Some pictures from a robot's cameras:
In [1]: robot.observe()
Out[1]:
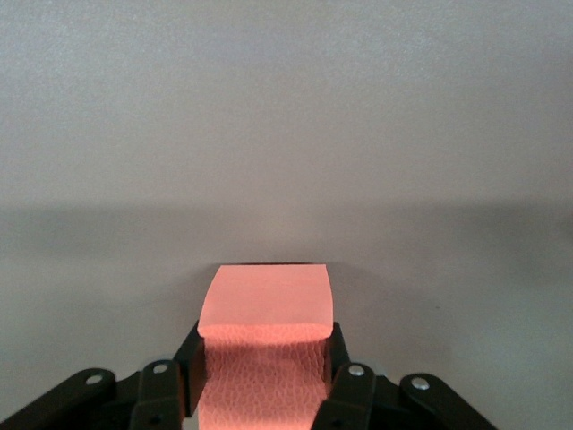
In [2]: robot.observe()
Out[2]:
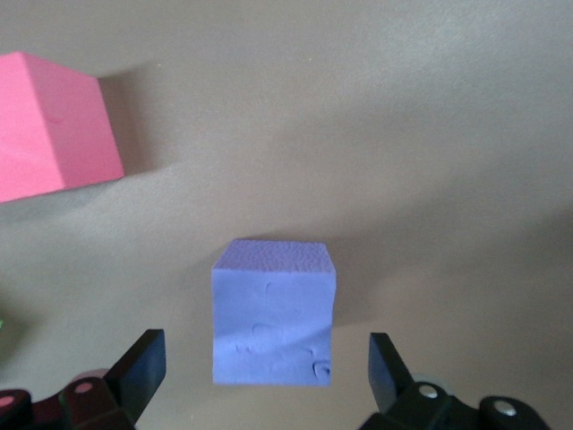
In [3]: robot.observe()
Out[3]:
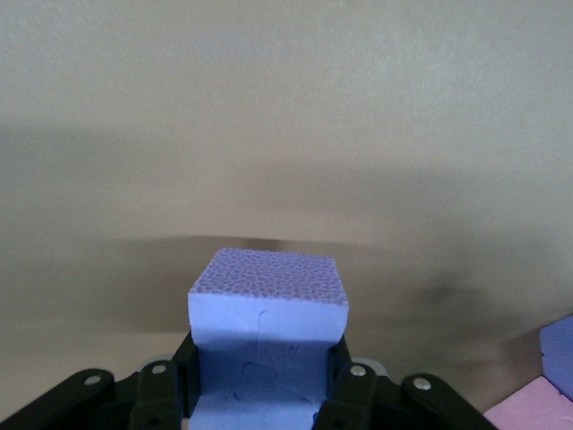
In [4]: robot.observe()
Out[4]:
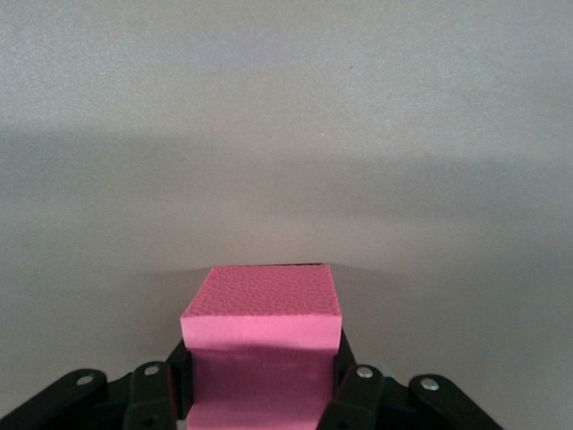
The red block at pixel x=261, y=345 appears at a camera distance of 12.5 cm.
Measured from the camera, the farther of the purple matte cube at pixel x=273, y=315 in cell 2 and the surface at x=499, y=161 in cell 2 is the surface at x=499, y=161 in cell 2.
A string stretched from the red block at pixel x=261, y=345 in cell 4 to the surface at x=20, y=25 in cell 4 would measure 15.9 cm.
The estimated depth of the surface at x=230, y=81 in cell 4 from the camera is 15.2 cm.
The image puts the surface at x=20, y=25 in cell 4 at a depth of 13.9 cm.
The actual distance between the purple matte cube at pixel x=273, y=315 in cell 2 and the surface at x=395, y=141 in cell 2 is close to 12.4 cm.
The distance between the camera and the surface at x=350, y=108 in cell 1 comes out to 18.9 cm.
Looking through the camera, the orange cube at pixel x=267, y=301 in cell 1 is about 15.4 cm away.
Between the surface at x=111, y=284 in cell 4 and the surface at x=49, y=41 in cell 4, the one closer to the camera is the surface at x=49, y=41 in cell 4.
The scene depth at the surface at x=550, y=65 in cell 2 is 19.9 cm.
